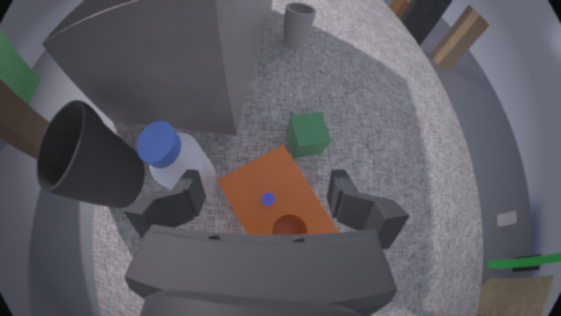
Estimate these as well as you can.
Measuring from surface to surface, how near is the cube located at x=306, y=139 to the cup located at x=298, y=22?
15 centimeters
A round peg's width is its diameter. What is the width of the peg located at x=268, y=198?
1 centimeter
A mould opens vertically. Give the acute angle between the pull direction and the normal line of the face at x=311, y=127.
0°
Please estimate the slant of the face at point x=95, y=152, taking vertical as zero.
1°
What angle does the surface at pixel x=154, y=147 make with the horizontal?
0°
